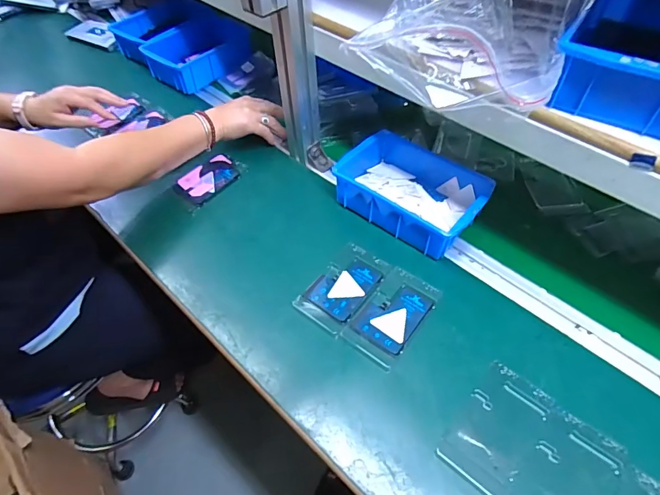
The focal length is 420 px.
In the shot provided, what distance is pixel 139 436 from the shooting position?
1.100 meters

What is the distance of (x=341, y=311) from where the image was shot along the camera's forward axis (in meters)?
0.527

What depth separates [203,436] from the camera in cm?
117.4

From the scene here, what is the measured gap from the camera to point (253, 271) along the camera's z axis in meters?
0.597

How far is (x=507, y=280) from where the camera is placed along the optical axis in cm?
56.0

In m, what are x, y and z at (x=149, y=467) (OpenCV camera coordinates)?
(-0.483, 0.588, 1.111)

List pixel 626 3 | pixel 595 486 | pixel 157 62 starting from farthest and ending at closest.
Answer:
pixel 157 62 → pixel 626 3 → pixel 595 486

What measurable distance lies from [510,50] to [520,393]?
1.203 feet

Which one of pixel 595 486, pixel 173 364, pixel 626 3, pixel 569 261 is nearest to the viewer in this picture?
pixel 595 486

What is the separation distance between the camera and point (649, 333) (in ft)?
1.687

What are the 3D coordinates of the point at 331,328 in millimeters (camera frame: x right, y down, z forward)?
(2, 101, 520)

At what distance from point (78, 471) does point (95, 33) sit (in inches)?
36.40

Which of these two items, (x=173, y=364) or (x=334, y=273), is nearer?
(x=334, y=273)

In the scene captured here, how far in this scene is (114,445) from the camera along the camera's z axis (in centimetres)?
105.5

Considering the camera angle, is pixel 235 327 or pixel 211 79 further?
pixel 211 79

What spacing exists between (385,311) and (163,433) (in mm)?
924

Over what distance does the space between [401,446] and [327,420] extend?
8.2 centimetres

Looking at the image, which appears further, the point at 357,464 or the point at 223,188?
the point at 223,188

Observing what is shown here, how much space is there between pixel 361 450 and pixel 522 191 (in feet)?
1.495

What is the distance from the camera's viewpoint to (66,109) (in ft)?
2.152

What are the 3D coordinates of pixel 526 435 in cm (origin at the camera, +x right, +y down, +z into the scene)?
(20.5, 19.6, 43.4)

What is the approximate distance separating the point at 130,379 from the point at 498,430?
80.9 centimetres

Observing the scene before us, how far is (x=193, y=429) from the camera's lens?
117.7cm
